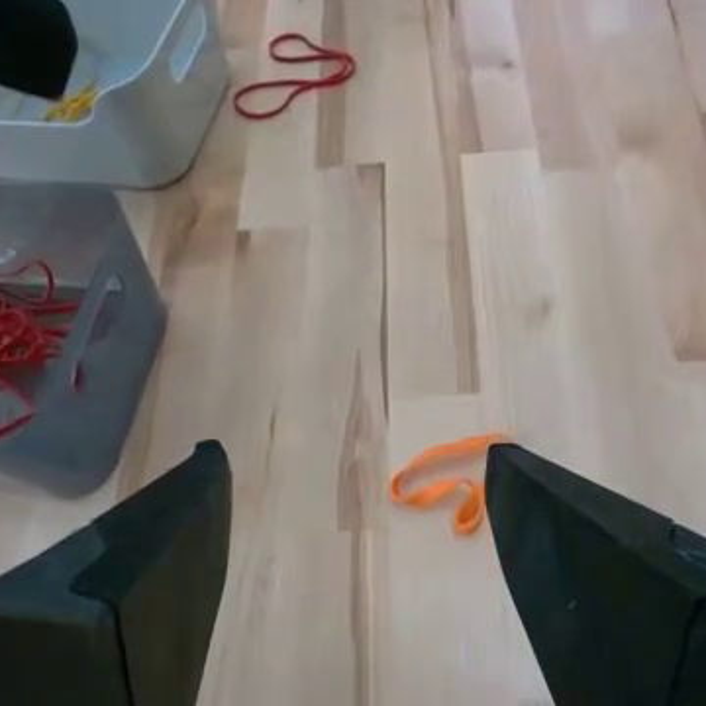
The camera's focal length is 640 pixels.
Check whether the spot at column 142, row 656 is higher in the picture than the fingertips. No
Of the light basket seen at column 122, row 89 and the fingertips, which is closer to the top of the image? The light basket seen at column 122, row 89
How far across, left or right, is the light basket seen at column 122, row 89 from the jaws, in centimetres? 10.7 centimetres left
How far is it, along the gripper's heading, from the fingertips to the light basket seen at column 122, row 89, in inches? Around 10.6 inches
